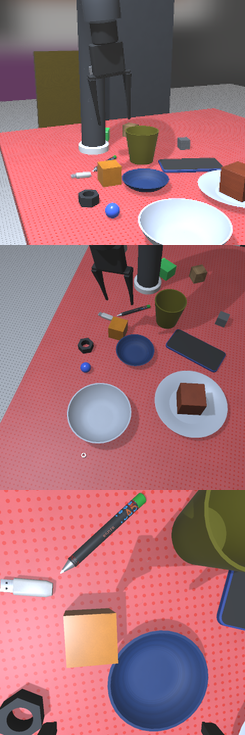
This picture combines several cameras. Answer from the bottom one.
Prompt: What advance is still needed to bring the fingertips level with the nut at (16, 723)?
A: 4.7 in
B: 3.0 in
Response: A

Prompt: How far must you still advance to be level with the pen at (104, 532)?
A: 5.8 in
B: 3.1 in
Response: A

Prompt: I want to know the distance between the gripper fingertips and the bowl at (158, 681).
A: 2.3 in
B: 3.8 in
C: 6.5 in
D: 11.0 in
Response: C

Prompt: What is the distance that the fingertips are from the plug at (27, 587)?
A: 3.9 in
B: 10.9 in
C: 18.2 in
D: 6.5 in
Response: D

Prompt: Distance the end effector must still advance to come level with the cube at (90, 637)?
A: 4.0 in
B: 8.0 in
Response: A

